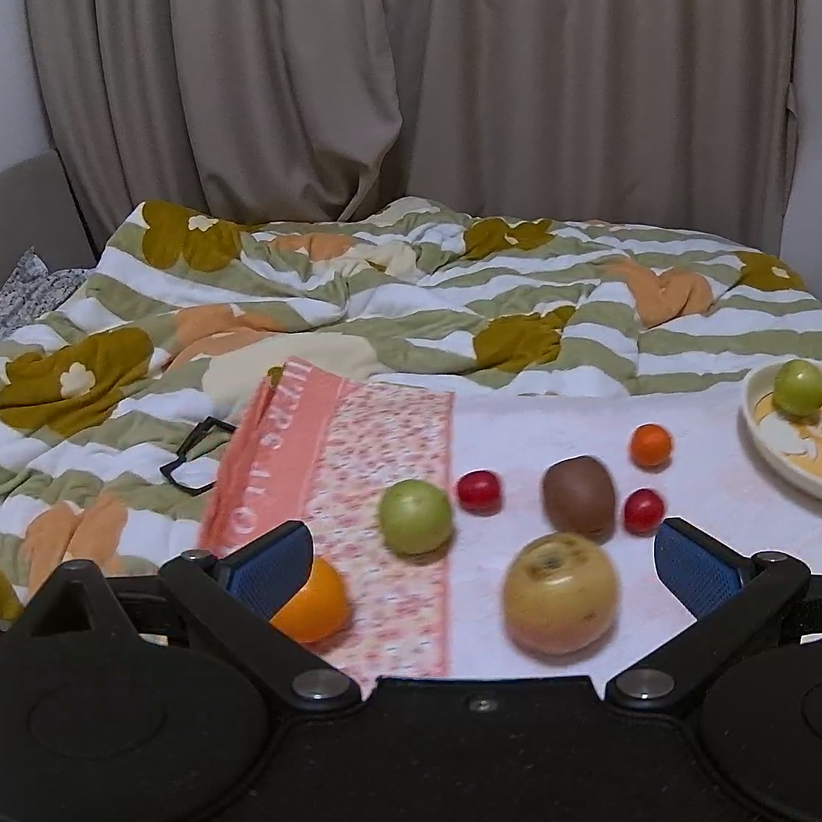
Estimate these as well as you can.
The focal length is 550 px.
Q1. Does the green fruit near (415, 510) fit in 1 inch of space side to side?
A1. no

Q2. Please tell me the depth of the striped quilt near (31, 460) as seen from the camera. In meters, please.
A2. about 0.662 meters

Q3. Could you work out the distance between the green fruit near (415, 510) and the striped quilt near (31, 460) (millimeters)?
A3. about 751 millimeters

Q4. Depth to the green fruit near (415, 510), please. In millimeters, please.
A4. about 358 millimeters

